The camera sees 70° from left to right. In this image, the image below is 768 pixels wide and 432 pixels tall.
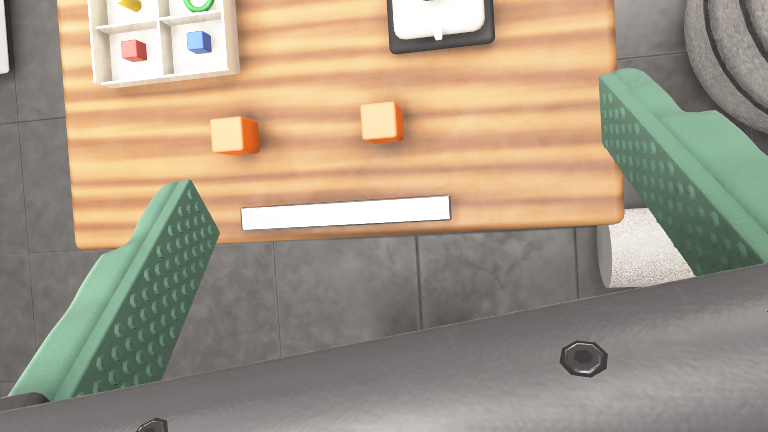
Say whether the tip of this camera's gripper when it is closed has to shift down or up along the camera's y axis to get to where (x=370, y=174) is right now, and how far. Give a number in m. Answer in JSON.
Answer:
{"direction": "up", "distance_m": 0.034}

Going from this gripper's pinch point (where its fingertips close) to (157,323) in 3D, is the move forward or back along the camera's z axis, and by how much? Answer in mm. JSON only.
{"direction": "back", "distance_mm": 29}

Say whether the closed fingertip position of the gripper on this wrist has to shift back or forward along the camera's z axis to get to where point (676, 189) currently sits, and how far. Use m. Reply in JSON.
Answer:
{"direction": "back", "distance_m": 0.050}

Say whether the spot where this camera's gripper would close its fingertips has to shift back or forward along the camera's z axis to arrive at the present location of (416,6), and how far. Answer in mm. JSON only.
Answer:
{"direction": "forward", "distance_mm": 447}

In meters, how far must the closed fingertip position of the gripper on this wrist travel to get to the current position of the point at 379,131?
0.457

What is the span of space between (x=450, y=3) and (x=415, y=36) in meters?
0.050

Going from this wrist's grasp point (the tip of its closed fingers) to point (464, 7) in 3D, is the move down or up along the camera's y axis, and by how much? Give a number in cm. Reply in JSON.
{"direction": "up", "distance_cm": 20.7}

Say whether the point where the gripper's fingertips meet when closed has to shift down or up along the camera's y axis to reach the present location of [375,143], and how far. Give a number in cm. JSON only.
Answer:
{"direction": "up", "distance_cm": 7.0}

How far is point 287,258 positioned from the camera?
5.024 feet

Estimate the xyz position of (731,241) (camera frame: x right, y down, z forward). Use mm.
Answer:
(54, 4, 87)

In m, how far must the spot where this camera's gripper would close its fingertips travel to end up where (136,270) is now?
0.070

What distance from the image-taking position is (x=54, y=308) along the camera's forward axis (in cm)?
168.6

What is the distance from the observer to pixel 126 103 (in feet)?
2.355

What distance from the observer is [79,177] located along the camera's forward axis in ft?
2.414

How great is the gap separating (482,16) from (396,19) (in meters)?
0.093

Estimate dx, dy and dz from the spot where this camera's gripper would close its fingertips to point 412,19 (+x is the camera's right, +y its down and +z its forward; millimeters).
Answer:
(29, -198, 449)

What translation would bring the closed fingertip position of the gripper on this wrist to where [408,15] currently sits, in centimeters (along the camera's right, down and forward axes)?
(2.4, -20.3, 45.0)

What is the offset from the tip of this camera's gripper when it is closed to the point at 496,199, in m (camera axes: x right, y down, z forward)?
(0.126, -0.004, 0.478)

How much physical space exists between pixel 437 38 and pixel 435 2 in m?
0.039

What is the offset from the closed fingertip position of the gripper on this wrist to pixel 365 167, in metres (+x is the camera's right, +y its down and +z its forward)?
(-0.024, -0.043, 0.506)
